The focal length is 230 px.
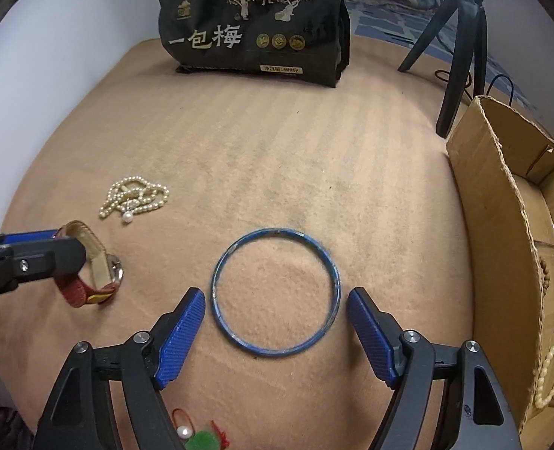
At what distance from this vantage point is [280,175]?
6.08 inches

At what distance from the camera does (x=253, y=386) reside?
98 mm

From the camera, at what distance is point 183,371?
4.06 inches

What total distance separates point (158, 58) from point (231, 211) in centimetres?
39.5

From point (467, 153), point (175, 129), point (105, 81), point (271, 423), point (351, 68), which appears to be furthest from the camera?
point (105, 81)

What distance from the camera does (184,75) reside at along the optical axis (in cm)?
24.8

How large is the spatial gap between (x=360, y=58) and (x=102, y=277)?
1.215ft

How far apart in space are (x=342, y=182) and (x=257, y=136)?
77 mm

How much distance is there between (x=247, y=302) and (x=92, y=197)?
18.0 centimetres

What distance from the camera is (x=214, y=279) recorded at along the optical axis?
0.405ft

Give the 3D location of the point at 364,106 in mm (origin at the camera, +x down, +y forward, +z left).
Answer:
(-110, 184, -82)

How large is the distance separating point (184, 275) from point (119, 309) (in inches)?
2.25

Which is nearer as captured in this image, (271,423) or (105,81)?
(271,423)

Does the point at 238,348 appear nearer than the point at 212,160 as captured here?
Yes

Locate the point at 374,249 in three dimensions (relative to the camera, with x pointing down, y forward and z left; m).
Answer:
(0.014, 0.126, -0.057)

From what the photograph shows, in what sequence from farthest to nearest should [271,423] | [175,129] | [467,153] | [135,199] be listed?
1. [175,129]
2. [135,199]
3. [467,153]
4. [271,423]

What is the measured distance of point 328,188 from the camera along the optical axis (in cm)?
14.6

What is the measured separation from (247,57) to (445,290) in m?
0.278

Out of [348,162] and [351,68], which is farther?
[351,68]

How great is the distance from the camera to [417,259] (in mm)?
120

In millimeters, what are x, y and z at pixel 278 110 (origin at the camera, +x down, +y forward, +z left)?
(-101, 187, -1)

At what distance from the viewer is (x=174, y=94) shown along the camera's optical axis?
225 millimetres

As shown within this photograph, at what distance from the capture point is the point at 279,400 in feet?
0.309
